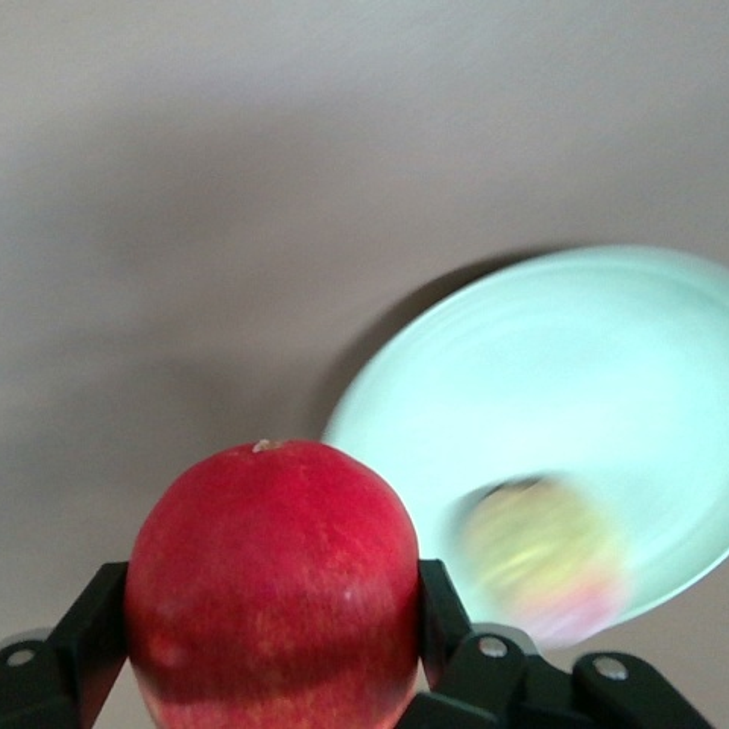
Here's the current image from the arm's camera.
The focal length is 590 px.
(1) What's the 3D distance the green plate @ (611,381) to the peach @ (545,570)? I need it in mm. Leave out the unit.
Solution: 97
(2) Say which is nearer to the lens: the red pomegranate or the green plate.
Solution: red pomegranate
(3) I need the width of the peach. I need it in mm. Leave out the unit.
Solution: 70
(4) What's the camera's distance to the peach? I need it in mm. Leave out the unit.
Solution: 268
